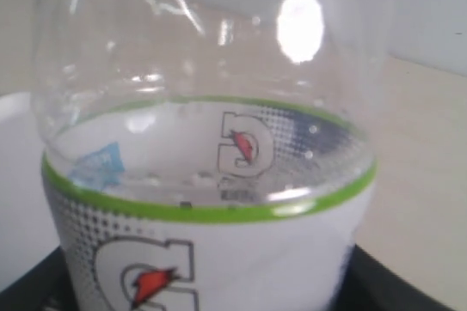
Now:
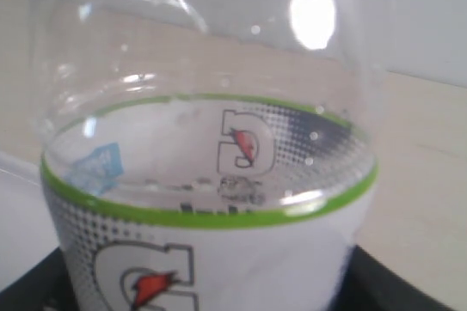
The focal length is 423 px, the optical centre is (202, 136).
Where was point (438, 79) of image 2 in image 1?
out of view
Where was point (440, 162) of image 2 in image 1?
out of view
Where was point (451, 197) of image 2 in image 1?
out of view
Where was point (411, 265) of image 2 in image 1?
out of view
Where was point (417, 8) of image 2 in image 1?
out of view
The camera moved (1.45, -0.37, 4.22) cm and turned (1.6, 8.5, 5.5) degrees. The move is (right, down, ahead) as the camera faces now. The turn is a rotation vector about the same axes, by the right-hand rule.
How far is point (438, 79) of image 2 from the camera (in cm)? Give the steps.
In image 1: out of view, so can't triangulate
Depth by eye ~ 43.9 cm
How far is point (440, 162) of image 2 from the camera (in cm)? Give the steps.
In image 1: out of view, so can't triangulate
Depth by eye ~ 33.2 cm
